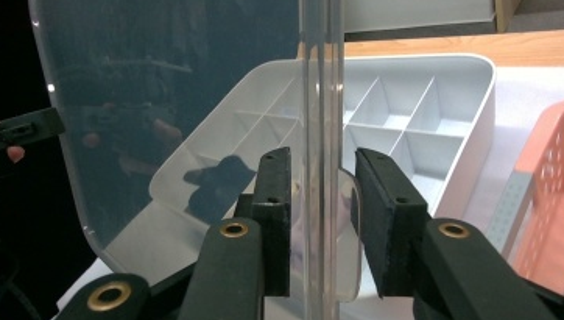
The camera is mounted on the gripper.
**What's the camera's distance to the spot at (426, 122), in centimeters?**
32

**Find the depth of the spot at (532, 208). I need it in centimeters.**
20

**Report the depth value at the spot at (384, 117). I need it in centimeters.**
38

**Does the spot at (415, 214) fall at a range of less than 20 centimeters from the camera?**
Yes.

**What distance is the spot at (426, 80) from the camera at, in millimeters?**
329

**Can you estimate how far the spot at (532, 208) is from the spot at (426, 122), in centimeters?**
14

